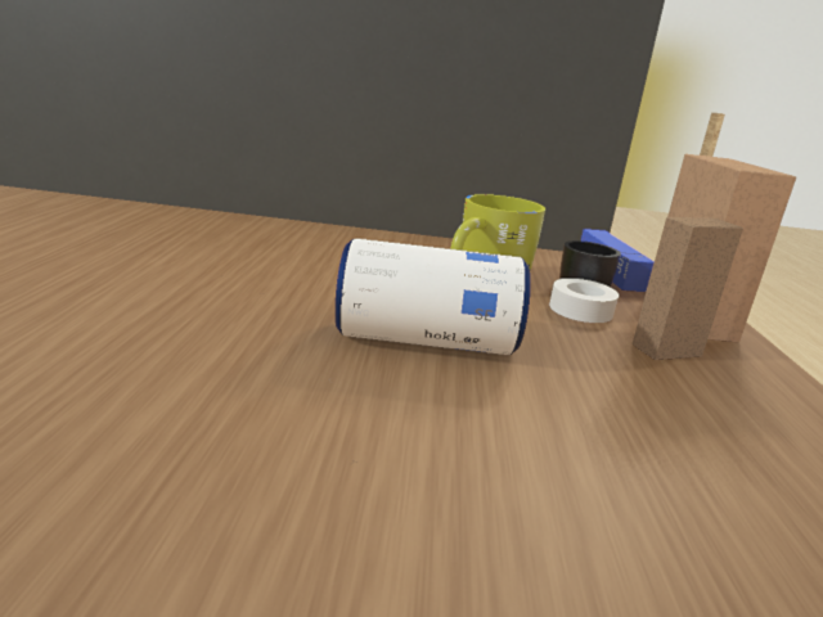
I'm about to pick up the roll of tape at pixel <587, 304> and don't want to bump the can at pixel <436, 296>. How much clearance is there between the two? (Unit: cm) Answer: 7.2 centimetres.
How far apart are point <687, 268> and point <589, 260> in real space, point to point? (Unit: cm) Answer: 12.8 centimetres.
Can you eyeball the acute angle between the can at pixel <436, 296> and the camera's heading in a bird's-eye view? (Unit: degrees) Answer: 89°.
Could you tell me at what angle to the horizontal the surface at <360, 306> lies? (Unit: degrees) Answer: 90°.
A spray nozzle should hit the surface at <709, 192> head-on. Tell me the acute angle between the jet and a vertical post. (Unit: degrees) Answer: 90°.
